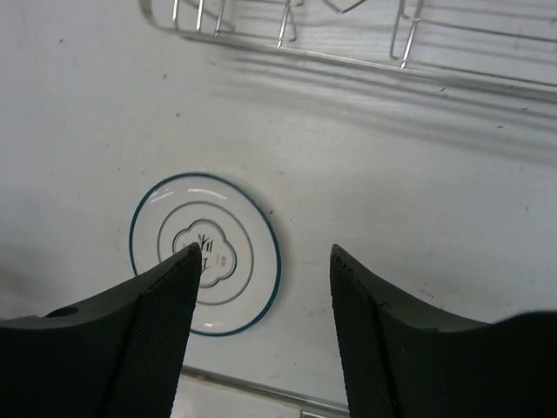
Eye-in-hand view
Relative to the camera, the spot at (133, 378) sits at a depth of 7.9 centimeters.
Between the spot at (376, 22) and the spot at (154, 272), the one closer to the camera is the spot at (154, 272).
Comparing the spot at (36, 134) and the spot at (504, 269), the smaller distance from the camera belongs to the spot at (504, 269).
